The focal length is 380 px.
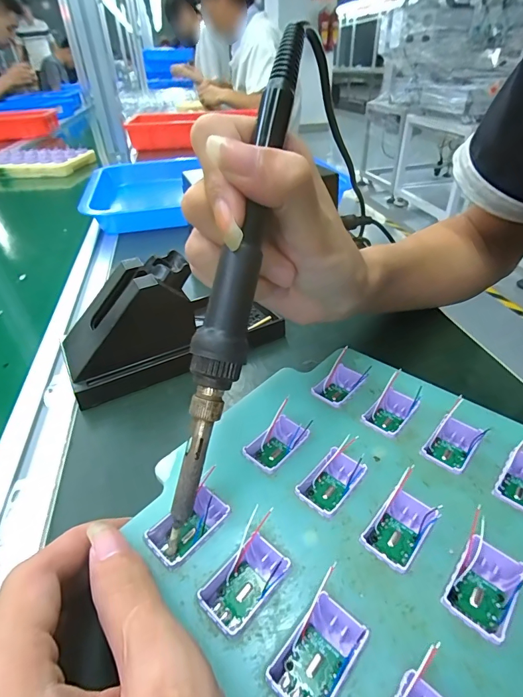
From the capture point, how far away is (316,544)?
0.148 m

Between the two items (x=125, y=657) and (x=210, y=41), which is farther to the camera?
(x=210, y=41)

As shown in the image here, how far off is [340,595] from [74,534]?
10.0 cm

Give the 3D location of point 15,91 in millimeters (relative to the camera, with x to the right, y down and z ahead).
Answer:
(-1240, -1297, 1929)

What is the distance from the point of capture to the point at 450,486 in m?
0.167

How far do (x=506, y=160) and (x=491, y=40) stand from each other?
2.589 metres

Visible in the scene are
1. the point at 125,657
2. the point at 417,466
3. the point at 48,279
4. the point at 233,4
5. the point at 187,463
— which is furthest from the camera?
the point at 233,4

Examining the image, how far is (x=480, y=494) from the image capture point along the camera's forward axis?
0.163 metres

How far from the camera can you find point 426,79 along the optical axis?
2.242 metres

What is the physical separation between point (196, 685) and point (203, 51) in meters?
2.741

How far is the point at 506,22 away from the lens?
2040 mm

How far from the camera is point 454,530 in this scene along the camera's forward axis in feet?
0.496

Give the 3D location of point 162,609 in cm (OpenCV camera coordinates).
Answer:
(-3.0, 7.9, 11.6)

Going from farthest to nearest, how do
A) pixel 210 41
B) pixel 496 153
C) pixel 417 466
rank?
pixel 210 41
pixel 496 153
pixel 417 466

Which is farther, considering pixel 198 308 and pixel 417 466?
pixel 198 308

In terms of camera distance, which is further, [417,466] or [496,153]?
[496,153]

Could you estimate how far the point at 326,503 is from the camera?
17.1 centimetres

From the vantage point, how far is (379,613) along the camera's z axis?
0.129 metres

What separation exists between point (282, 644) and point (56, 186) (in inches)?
38.79

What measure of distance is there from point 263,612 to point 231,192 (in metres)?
0.148

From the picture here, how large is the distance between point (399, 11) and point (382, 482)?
9.400ft

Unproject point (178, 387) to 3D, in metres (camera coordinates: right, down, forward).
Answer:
(-0.058, 0.028, 0.268)

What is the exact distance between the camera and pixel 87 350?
0.252 m
